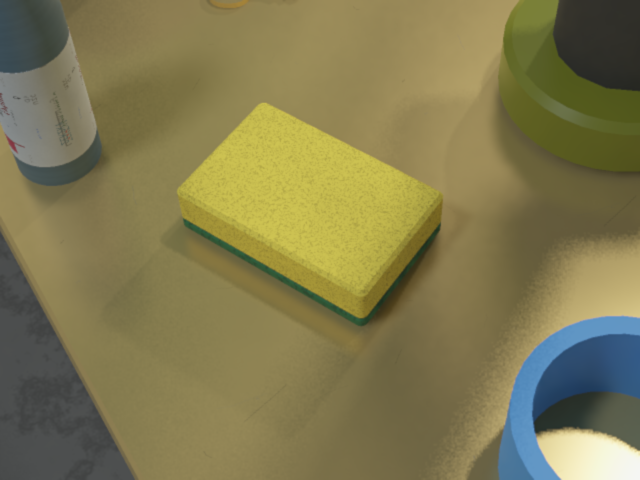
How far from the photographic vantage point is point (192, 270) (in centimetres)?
54.2

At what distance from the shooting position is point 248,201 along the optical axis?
530 mm

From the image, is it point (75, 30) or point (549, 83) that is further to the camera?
point (75, 30)

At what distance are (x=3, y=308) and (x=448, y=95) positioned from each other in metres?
0.957

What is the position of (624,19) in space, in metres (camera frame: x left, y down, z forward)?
(-0.136, -0.099, 0.517)

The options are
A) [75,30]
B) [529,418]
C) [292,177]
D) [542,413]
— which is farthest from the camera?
[75,30]

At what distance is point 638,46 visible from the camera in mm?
528

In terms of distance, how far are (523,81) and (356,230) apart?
11.8 centimetres

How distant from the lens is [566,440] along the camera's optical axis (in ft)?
1.592

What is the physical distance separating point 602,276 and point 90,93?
279mm

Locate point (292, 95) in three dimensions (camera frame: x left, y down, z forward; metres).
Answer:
(0.014, -0.076, 0.605)

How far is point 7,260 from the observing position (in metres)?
1.468

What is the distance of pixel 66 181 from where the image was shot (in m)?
0.573

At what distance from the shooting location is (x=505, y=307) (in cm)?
52.4

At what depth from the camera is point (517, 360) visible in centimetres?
50.8

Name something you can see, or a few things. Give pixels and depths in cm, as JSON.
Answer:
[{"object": "sponge", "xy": [312, 212], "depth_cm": 52.5}]

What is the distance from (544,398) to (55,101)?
10.06 inches

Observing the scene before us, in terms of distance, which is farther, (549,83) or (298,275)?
(549,83)
